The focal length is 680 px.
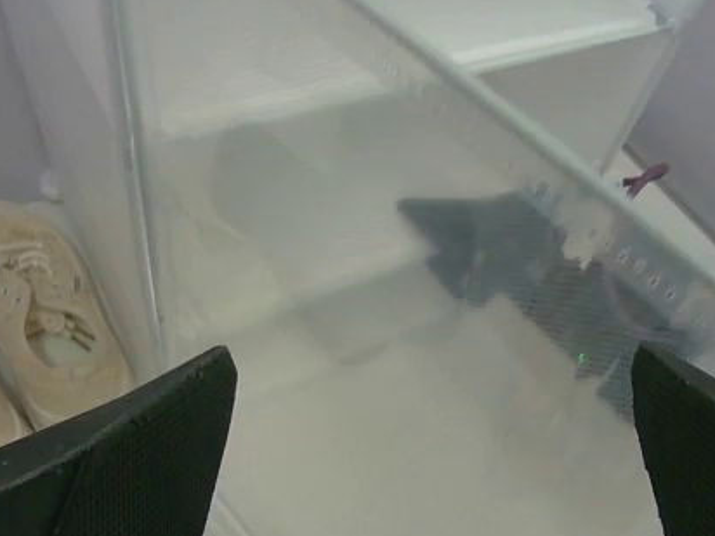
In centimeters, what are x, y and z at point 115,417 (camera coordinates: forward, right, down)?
(10.6, -3.6, 2.3)

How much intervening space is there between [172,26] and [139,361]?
31.0cm

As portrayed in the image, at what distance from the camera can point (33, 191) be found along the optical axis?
679 millimetres

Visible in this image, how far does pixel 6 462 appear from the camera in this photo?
92 mm

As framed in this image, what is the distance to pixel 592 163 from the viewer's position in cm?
60.1

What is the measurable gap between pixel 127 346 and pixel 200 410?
46.6cm

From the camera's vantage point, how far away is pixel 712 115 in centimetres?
85.5

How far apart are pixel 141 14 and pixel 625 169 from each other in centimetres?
73.9

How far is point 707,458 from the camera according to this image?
0.101m

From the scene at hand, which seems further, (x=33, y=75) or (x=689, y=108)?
(x=689, y=108)

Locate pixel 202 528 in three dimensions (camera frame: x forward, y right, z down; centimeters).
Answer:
(12.9, -2.9, 4.9)

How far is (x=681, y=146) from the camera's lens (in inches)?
35.94

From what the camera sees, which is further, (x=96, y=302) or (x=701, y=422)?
(x=96, y=302)

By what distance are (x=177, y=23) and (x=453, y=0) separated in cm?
20.1

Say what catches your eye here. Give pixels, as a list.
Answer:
- translucent side panel (391,200)

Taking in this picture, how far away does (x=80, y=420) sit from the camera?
0.344ft

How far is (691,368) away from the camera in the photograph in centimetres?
12.0

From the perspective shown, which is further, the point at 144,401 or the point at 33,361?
the point at 33,361
